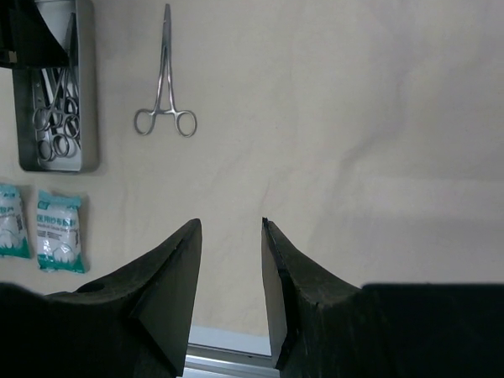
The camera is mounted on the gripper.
**From the tips of the fingers, how far is it to the grey metal tray at (56,3)?**
About 382 mm

